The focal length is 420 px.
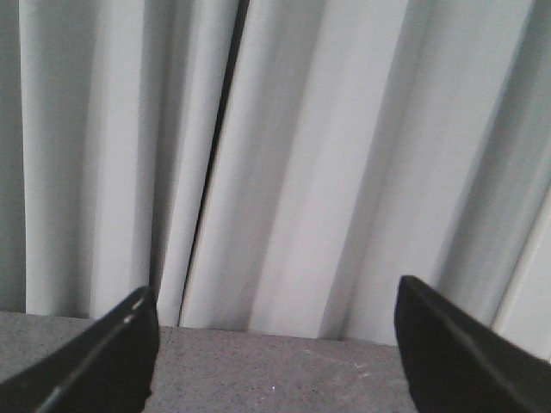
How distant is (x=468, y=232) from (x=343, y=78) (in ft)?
1.108

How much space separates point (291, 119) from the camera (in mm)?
625

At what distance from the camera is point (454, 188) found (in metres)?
0.653

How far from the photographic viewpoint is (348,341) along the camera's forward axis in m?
0.751

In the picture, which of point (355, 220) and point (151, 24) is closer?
point (151, 24)

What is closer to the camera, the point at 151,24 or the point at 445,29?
the point at 151,24

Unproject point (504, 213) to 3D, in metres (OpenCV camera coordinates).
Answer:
(0.370, 0.028, 0.682)

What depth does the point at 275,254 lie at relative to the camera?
27.51 inches

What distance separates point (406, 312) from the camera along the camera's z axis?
0.106 metres

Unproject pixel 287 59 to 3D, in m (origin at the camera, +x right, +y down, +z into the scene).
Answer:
(0.020, -0.188, 0.585)

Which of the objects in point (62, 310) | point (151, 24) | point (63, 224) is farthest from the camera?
point (62, 310)

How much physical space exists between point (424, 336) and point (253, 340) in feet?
2.086

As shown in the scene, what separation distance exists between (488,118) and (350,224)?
0.814 feet

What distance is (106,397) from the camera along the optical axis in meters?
0.083

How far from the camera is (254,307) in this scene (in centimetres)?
74.0

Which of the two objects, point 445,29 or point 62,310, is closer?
point 445,29

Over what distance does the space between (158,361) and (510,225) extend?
58.1 cm

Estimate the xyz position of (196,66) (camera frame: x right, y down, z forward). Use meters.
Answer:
(-0.100, -0.170, 0.557)

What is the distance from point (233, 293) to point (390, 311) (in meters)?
0.272

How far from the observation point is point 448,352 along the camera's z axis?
3.37 inches

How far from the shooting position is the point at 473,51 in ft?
1.932

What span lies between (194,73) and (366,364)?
0.517m

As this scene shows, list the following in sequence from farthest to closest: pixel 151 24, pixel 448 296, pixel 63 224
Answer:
pixel 448 296 > pixel 63 224 > pixel 151 24
